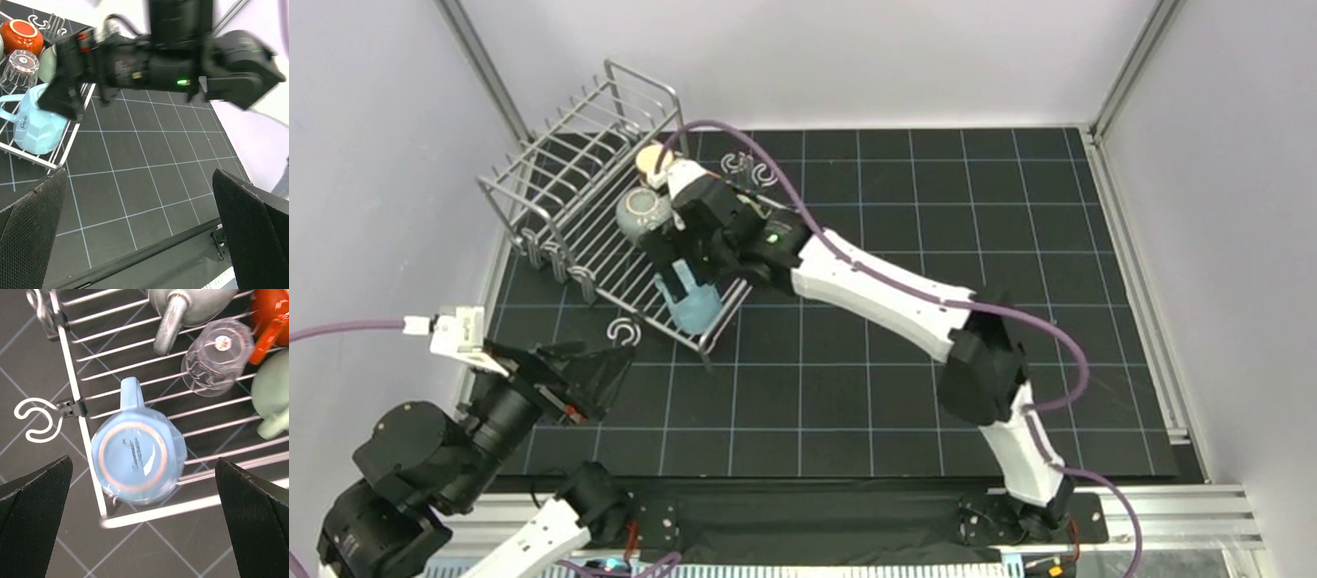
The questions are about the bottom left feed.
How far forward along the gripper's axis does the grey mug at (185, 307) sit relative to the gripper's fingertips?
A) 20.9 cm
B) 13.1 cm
B
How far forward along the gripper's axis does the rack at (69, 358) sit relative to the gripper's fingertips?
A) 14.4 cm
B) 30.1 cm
A
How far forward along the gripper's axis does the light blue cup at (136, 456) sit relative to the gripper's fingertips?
0.8 cm
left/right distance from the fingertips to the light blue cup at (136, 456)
0.4 cm to the left
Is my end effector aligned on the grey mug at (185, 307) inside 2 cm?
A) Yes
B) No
B
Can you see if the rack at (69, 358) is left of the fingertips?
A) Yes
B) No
A
